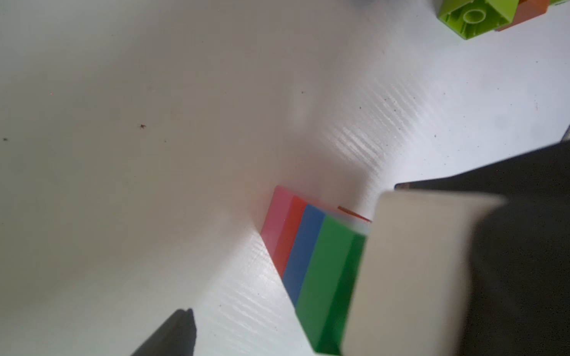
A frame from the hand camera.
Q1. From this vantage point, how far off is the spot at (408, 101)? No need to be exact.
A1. about 18 cm

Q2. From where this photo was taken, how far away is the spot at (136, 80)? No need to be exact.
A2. about 13 cm

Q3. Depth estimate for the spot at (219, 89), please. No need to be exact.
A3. about 14 cm

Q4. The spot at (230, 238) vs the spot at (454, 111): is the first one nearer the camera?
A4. yes

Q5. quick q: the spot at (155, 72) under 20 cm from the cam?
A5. yes

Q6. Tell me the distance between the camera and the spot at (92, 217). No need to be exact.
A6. about 13 cm

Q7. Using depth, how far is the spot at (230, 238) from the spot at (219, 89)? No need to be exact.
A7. about 8 cm

